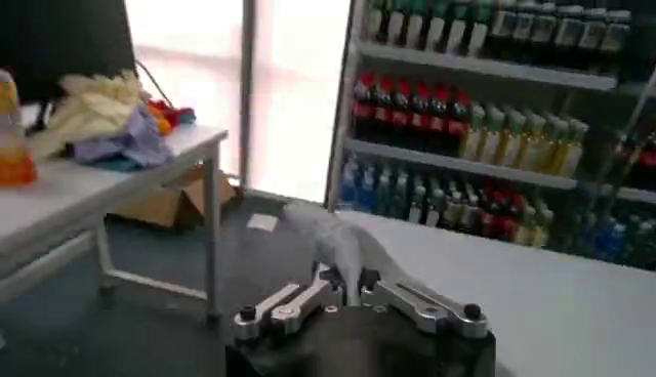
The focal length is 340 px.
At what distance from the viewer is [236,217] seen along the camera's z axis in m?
1.981

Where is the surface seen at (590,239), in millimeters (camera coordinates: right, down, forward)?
(961, 170, 1230)

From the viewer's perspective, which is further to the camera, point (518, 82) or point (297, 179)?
point (297, 179)

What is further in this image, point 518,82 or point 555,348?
point 518,82

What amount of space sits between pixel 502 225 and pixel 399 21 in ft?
2.888

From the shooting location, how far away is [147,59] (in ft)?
6.621

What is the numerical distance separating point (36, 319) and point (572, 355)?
62.05 inches

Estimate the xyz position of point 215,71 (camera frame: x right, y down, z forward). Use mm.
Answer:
(-663, -712, 1970)

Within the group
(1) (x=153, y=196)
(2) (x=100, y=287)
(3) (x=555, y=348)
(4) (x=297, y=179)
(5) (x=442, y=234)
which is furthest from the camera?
(4) (x=297, y=179)

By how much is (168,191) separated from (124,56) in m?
0.891

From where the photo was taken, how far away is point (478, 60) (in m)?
1.168

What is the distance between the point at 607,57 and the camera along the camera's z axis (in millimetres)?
1156

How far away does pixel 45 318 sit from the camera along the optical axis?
120.4 centimetres

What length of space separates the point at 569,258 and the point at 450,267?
24.3 cm

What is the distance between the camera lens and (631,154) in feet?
3.520

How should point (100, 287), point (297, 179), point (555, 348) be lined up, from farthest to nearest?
1. point (297, 179)
2. point (100, 287)
3. point (555, 348)

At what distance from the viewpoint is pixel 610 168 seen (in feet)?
3.740

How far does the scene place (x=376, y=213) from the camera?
143.3cm

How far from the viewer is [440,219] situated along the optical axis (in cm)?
140.4

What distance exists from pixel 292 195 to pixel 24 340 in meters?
1.382

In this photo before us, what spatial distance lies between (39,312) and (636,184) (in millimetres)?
2225

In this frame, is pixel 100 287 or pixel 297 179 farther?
pixel 297 179

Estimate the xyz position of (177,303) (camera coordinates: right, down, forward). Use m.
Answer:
(-0.605, 0.444, 1.346)
